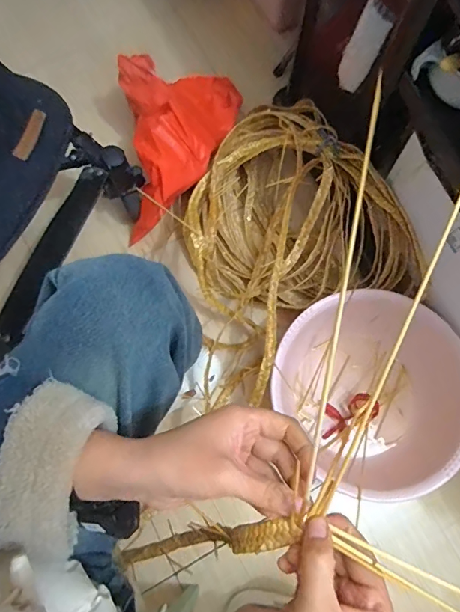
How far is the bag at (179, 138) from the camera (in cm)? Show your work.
Edge pixels: (120, 55), (133, 245)
Physical size ≈ 38.6 cm
Apparent size = √((133 - 120)² + (245 - 55)²) = 190 px
Focal length ≈ 430 px
Depth = focal length × physical size / apparent size = 430 × 38.6 / 190 = 87.4 cm
